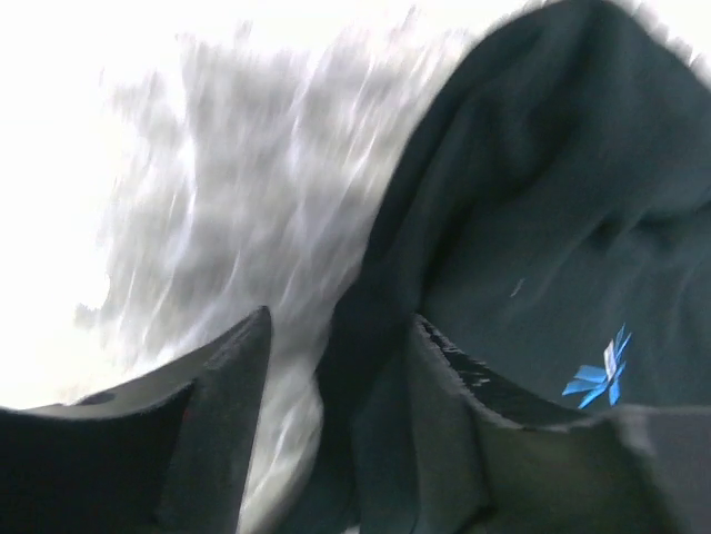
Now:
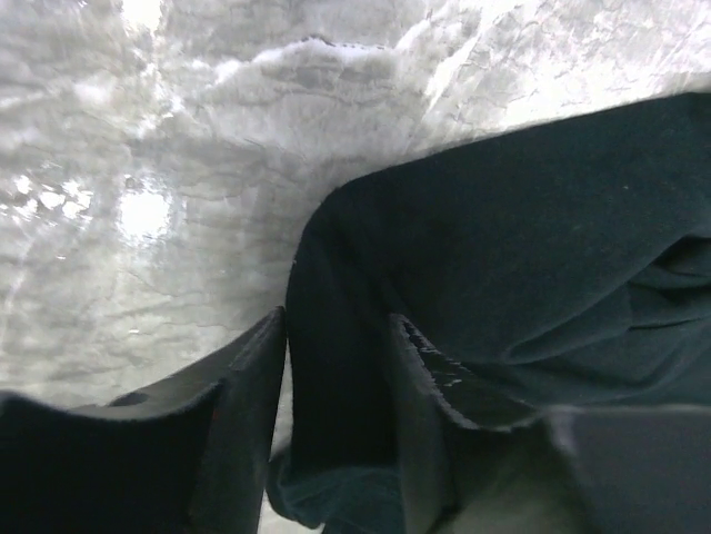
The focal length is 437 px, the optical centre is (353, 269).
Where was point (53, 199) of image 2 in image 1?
out of view
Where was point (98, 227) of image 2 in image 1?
out of view
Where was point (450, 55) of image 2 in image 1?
out of view
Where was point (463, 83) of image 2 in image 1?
out of view
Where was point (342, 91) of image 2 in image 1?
out of view
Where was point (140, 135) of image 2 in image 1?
out of view
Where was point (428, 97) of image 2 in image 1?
out of view
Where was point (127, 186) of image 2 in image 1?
out of view
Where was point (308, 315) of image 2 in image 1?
moved
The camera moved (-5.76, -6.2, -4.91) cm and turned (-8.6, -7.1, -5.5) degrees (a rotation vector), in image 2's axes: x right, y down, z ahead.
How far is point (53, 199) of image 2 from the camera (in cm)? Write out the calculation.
Match in image 1: out of view, so can't triangulate
Depth by eye ≈ 12.3 cm
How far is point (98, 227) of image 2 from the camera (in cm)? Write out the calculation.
Match in image 1: out of view, so can't triangulate
Depth by eye ≈ 13.0 cm
